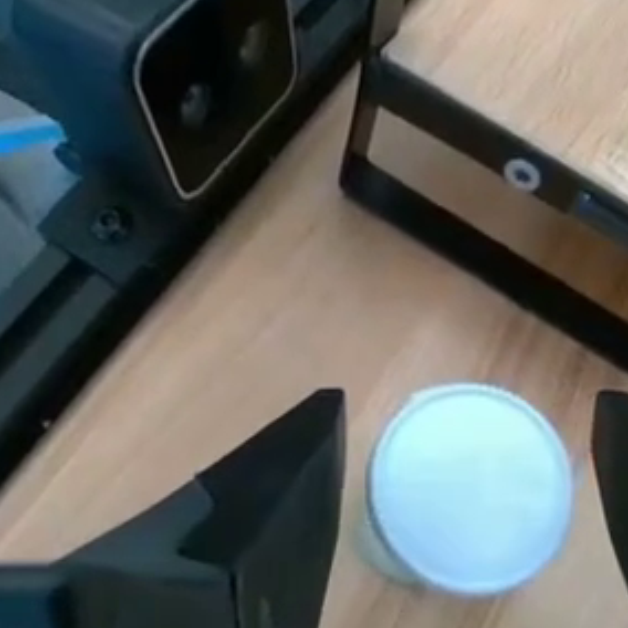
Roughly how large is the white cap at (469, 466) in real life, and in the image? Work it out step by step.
True size ≈ 2.5 cm
Opposite edges: (469, 385), (469, 593)
Apparent size = 593 - 385 = 208 px
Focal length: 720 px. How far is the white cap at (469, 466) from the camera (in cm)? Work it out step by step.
Depth = focal length · true size / apparent size = 720 · 2.5 / 208 = 8.7 cm
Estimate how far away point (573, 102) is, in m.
0.13
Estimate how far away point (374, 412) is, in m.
0.15
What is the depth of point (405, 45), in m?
0.13
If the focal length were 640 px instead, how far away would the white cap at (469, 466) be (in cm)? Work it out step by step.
Depth = focal length · true size / apparent size = 640 · 2.5 / 208 = 7.7 cm
